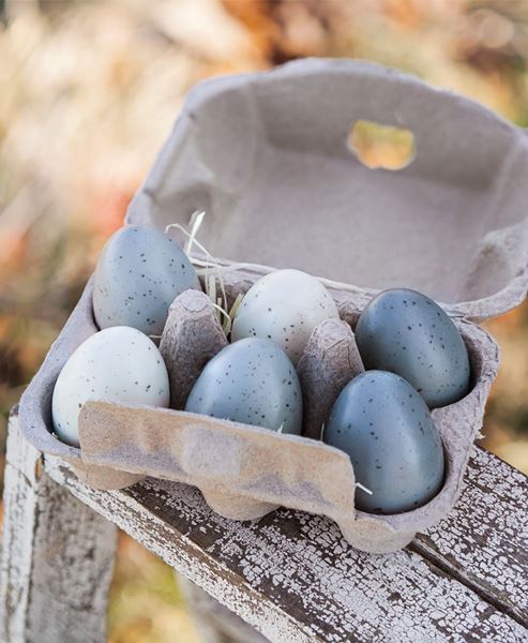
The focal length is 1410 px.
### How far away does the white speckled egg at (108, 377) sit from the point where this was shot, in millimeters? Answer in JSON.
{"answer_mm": 523}

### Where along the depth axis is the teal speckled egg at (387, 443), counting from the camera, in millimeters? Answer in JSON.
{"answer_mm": 501}

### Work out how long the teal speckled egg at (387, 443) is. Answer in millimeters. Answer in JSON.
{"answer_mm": 51}

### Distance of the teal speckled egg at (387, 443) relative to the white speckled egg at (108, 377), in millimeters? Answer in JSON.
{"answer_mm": 106}

